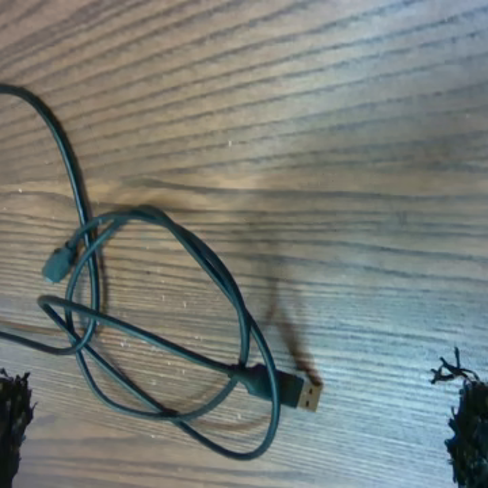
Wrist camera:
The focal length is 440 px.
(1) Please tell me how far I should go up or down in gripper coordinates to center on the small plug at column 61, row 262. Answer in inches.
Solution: down by 1.6in
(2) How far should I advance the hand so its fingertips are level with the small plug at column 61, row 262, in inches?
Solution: 5.7in
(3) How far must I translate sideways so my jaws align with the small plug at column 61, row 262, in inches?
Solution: left by 4.1in
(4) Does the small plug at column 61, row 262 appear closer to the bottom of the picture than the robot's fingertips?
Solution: no
